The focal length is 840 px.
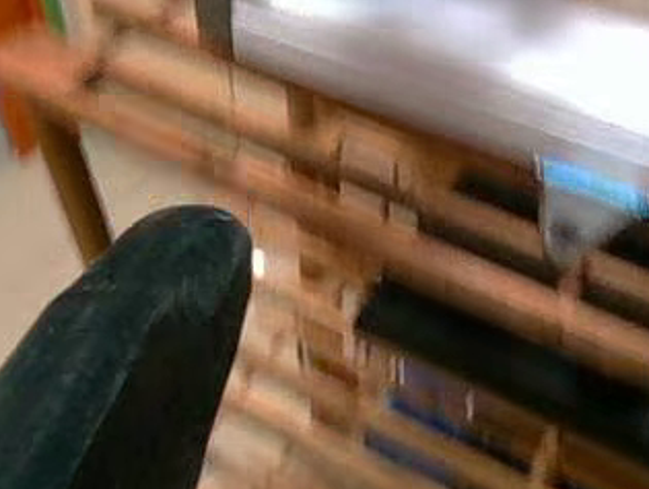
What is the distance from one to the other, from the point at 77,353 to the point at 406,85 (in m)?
0.313

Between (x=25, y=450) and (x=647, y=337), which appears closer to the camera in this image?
(x=25, y=450)

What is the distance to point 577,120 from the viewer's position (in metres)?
0.324

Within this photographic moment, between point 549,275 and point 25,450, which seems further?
point 549,275

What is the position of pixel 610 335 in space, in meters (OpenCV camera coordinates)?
(0.108, 0.035, 0.306)

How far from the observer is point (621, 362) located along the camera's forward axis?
1.000 feet

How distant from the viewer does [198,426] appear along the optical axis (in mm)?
87

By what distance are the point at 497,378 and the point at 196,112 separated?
0.222 m

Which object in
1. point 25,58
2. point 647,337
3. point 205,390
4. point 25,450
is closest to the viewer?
point 25,450

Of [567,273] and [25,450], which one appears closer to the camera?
[25,450]

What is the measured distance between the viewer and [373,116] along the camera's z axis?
39.3 centimetres

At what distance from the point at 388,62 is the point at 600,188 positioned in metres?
0.109

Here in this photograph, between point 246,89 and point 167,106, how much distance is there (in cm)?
4.0

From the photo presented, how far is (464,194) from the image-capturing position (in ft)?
1.219

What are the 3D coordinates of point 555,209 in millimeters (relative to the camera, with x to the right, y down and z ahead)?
(93, -14, 327)

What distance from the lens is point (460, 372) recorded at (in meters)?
0.482

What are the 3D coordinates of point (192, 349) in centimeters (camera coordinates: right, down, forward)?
(-1.2, 1.0, 8.2)

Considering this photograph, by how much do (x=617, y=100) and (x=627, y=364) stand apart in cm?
10.4

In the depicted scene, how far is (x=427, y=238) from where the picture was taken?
1.158ft

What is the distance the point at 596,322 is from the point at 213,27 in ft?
0.771

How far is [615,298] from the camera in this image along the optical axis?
1.046ft

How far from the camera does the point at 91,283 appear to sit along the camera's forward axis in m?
0.079

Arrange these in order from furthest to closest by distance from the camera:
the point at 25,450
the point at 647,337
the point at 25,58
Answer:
the point at 25,58
the point at 647,337
the point at 25,450
